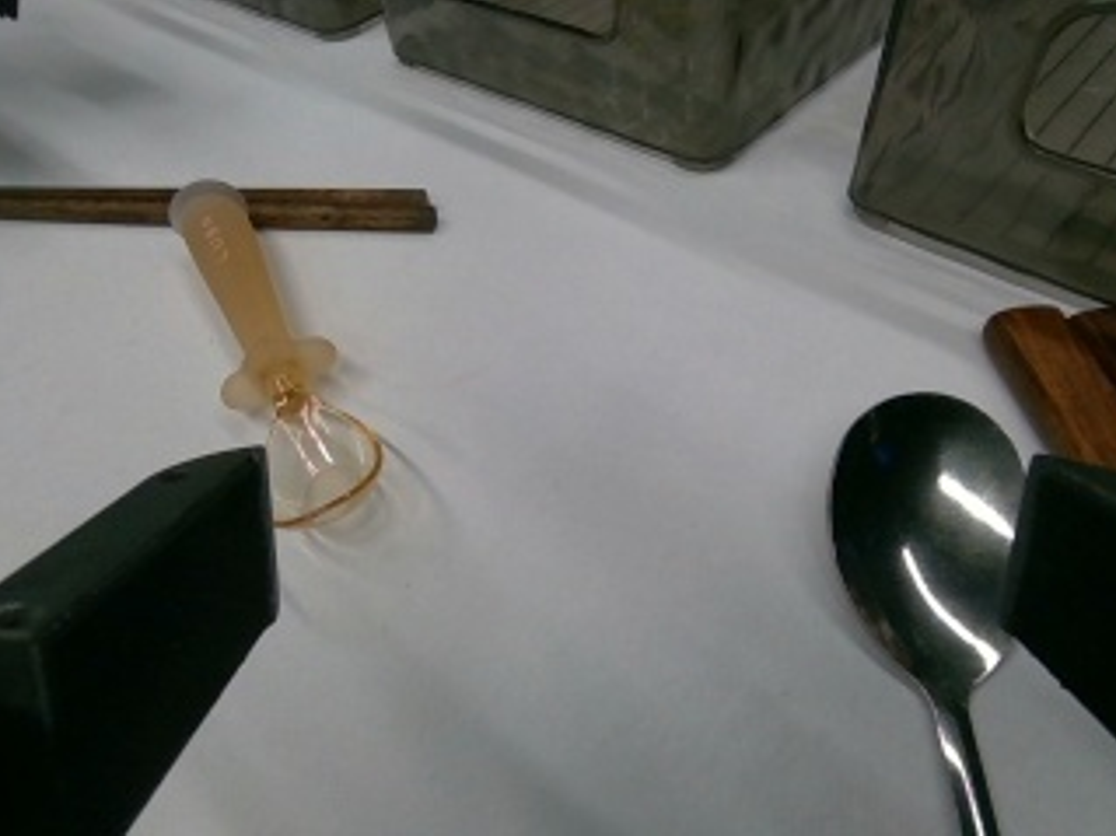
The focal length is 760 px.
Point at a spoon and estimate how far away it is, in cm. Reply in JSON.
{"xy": [928, 473], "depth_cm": 13.2}
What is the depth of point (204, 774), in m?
0.125
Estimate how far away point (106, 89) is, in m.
0.299
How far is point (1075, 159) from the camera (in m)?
0.159
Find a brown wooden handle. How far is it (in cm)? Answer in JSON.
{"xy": [1082, 418], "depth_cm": 14.5}
